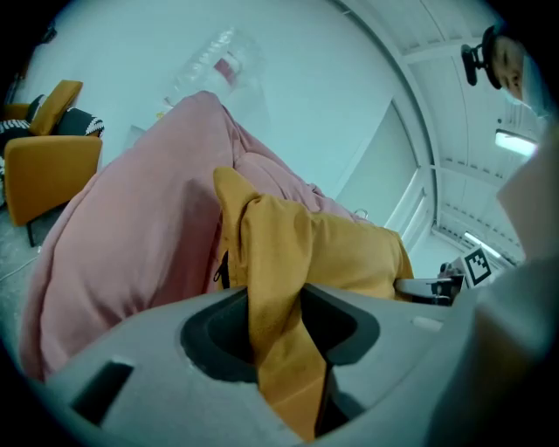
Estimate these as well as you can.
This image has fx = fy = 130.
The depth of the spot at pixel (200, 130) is 12.7 cm.
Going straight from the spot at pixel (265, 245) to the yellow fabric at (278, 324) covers 6.5 cm.
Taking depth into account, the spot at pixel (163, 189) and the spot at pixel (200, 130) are 9.0 cm apart.
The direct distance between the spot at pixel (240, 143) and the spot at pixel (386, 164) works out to 191.9 cm.
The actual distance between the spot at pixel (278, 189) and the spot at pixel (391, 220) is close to 252.6 cm.
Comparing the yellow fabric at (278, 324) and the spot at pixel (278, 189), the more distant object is the spot at pixel (278, 189).
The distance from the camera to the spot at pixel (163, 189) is 9.0 cm.
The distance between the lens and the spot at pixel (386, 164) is 134.9 cm.
